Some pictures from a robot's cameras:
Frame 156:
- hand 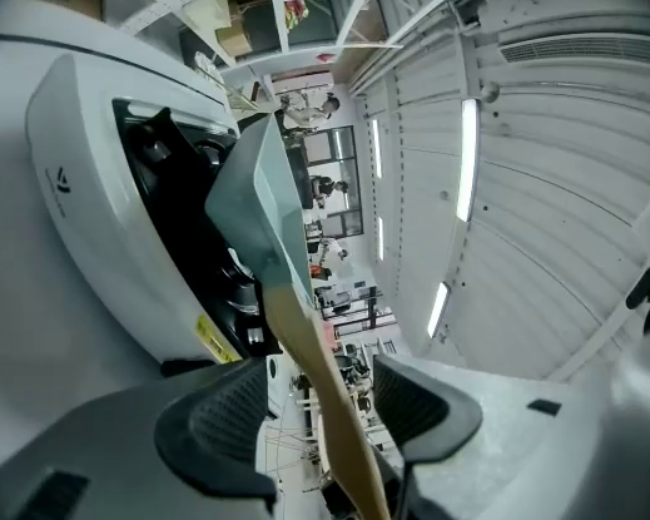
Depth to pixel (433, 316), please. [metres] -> 2.73 metres
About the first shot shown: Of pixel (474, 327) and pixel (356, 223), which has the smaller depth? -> pixel (474, 327)
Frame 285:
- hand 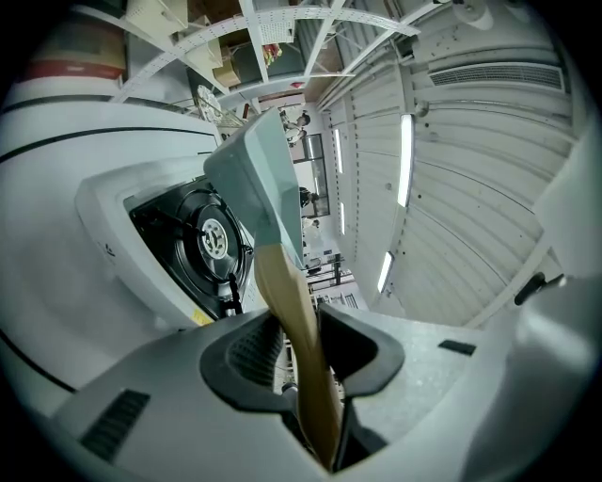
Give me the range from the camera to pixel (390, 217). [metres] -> 2.67 metres
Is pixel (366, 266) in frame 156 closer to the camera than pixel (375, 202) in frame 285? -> no
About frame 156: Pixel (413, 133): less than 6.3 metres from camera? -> yes
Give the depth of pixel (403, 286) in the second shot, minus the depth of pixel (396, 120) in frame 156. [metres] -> -0.58 metres
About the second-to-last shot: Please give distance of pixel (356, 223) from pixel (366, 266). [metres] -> 1.21 metres
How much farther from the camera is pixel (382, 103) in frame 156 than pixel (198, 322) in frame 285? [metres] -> 3.17 metres
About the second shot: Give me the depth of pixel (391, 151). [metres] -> 2.06 metres
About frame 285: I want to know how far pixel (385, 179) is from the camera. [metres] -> 2.53 metres
